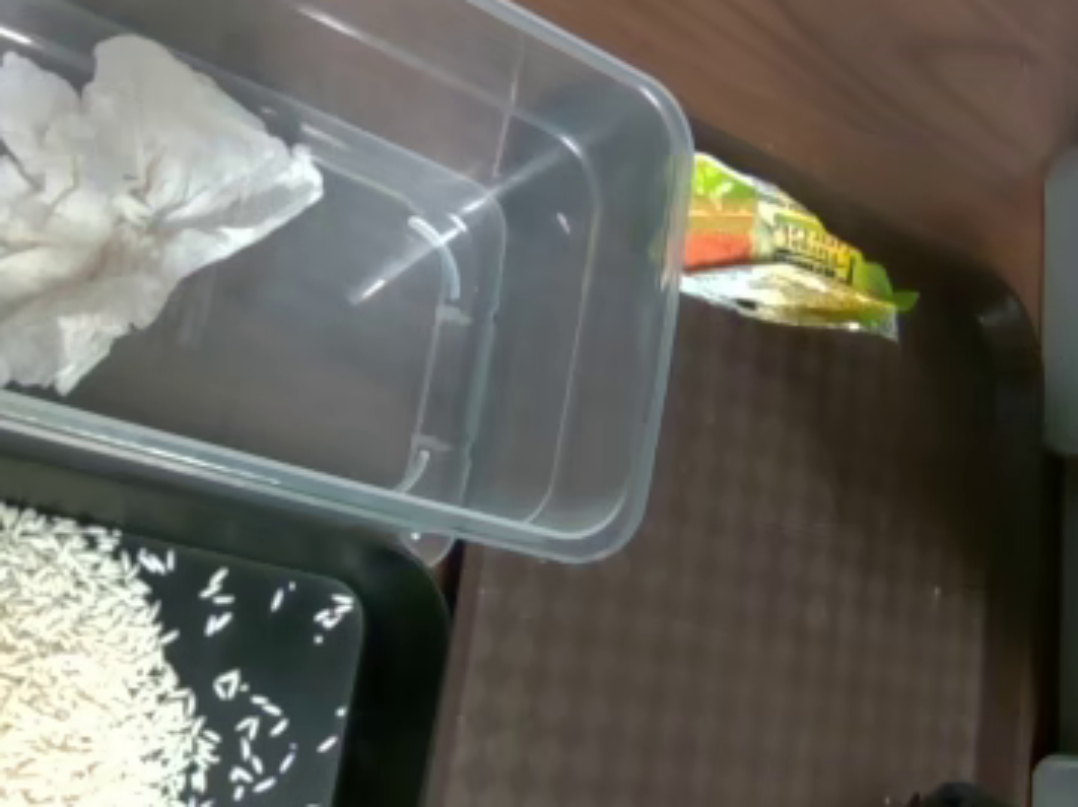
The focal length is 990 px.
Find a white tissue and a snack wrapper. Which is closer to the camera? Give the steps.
White tissue: pixel (147, 178), depth ≈ 27.1 cm
Snack wrapper: pixel (771, 266), depth ≈ 39.7 cm
Compare the depths: 27.1 < 39.7
Closer to the camera: white tissue
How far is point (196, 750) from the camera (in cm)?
29.3
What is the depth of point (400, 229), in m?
0.336
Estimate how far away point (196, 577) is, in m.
0.298
